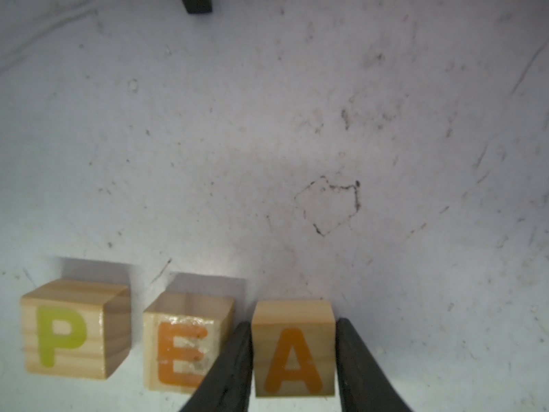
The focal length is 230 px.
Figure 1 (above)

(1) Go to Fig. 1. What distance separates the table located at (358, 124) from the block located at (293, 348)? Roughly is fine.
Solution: 8 centimeters
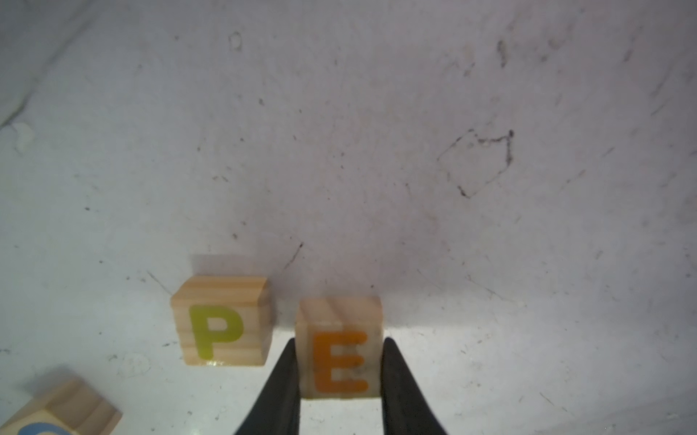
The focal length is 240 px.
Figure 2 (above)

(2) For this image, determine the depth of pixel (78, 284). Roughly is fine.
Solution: 10 centimeters
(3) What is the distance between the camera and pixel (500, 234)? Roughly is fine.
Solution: 9 centimeters
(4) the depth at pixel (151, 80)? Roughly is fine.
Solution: 7 centimeters
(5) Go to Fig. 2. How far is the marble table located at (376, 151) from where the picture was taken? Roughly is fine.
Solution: 8 centimeters
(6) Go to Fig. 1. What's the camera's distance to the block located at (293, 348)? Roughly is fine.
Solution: 8 centimeters
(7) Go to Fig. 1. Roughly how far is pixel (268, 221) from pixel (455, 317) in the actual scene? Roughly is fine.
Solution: 9 centimeters
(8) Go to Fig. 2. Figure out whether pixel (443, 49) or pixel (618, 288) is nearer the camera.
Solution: pixel (443, 49)
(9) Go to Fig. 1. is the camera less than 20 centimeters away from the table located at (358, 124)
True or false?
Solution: true
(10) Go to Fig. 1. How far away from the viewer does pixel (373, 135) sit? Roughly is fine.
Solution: 8 centimeters
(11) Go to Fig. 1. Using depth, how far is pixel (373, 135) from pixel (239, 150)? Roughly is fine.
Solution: 5 centimeters
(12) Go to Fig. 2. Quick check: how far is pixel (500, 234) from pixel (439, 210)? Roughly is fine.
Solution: 3 centimeters
